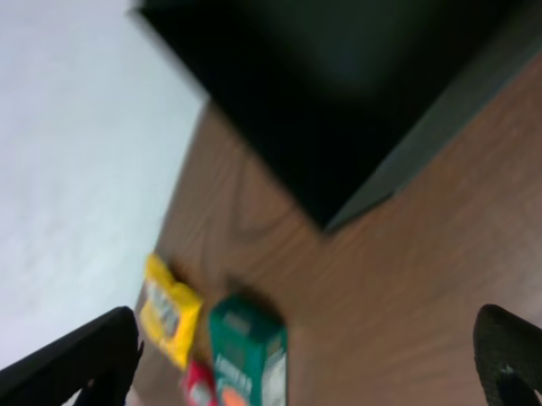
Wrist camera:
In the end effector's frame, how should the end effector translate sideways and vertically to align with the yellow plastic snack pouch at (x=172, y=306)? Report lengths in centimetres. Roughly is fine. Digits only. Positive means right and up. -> (-17, -25)
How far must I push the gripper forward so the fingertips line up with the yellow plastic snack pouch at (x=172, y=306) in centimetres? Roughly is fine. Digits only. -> 30
